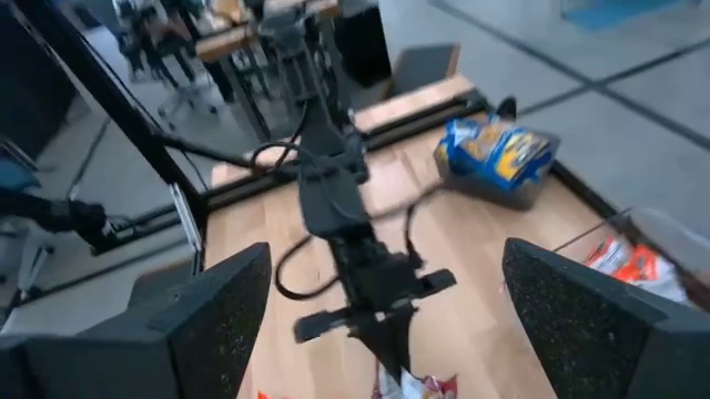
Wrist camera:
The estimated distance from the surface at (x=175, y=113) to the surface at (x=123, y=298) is 5 ft.
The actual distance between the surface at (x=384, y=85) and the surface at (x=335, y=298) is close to 8 ft.
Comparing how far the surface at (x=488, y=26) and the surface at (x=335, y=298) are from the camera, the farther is the surface at (x=488, y=26).
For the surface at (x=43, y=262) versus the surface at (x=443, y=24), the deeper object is the surface at (x=443, y=24).
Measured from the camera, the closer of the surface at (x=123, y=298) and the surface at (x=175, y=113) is the surface at (x=123, y=298).
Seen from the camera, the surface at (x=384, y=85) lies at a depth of 9 ft.
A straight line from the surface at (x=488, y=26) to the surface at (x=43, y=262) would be 13 ft long.
